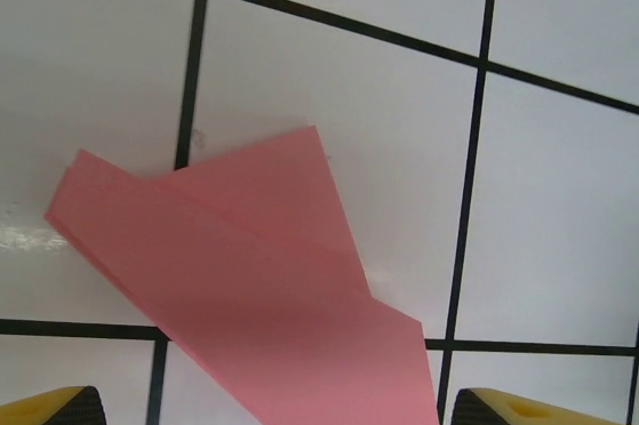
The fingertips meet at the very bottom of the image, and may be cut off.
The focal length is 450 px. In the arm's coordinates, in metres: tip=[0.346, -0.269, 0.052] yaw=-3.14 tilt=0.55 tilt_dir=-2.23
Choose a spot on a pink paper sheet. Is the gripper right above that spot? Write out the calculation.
Pink paper sheet: pixel (325, 363)
Spot straight below the gripper: (236, 365)
Gap right in the image ≈ 0.027 m
Gap up in the image ≈ -0.002 m
Image right, in the arm's axes = (cos(yaw), sin(yaw)) = (cos(-3.14), sin(-3.14)) = (-1.000, -0.002)
Image up, in the arm's axes = (-sin(yaw), cos(yaw)) = (0.002, -1.000)
Move = gap right · image right + gap up · image up = 0.027 · (-1.000, -0.002) + (-0.002) · (0.002, -1.000) = (-0.027, 0.002) m
New position = tip + move = (0.346, -0.269) + (-0.027, 0.002) = (0.319, -0.267) m
Distance to move = √((-0.027)² + 0.002²) = 0.027 m
Lined up (within 0.02 m)? 0.027 ≥ 0.02, so no
